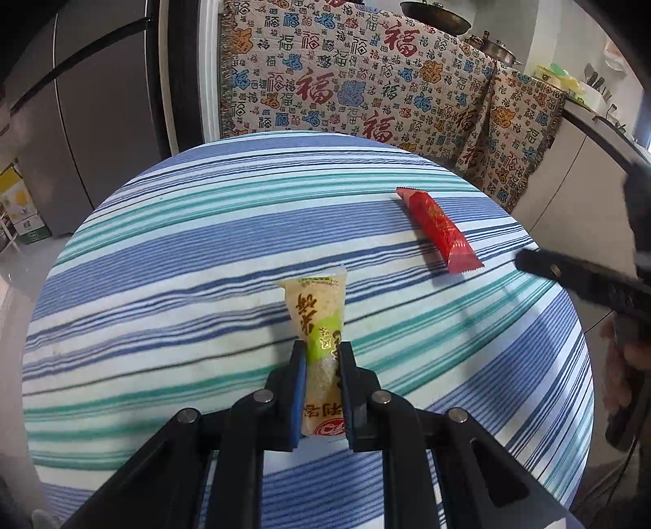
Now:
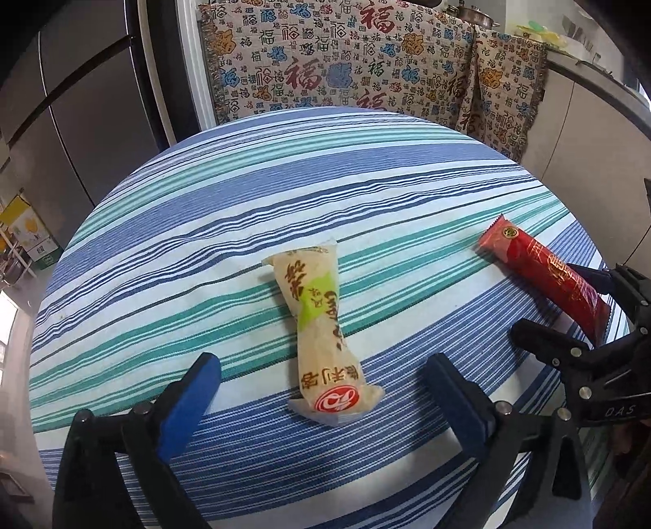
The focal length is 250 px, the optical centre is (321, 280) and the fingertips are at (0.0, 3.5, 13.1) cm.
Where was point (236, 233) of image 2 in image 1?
[241, 300]
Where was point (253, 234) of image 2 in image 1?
[259, 304]
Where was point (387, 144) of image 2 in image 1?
[395, 196]
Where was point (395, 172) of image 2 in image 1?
[401, 237]
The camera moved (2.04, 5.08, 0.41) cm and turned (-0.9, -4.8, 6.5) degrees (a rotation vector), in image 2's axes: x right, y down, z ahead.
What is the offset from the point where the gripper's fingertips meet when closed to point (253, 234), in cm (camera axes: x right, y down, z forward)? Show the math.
In image 1: (259, 304)
Lens distortion: small
Corrected for the turn = (259, 304) rotated by (0.9, 4.8, -6.5) degrees = (284, 305)
Disparity in y = 305 - 234 = 71 px
Pixels from centre = 305 - 280 = 25 px
Depth = (focal length * move down - pixels from centre * move ahead) / disparity = (250 * 5.08 - 25 * 0.41) / 71 = (1270 - 10.25) / 71 = 1259.75 / 71 = 17.7 cm
Right of the camera ~ -5.0 cm
Down from the camera ~ -3.3 cm
Offset = (right, down, depth) - fingertips = (-5.0, -3.3, 17.7) - (0.0, 3.5, 13.1) = (-5.0, -6.8, 4.6) cm
Would closing now pinch that exact spot? no
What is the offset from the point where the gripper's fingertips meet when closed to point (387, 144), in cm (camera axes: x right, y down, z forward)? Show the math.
In image 1: (395, 196)
Lens distortion: too large to triangulate
Estimated depth ~ 27.2 cm
Right of the camera ~ 8.3 cm
Down from the camera ~ -17.0 cm
Offset = (right, down, depth) - fingertips = (8.3, -17.0, 27.2) - (0.0, 3.5, 13.1) = (8.3, -20.5, 14.1) cm
Would closing now pinch that exact spot? no
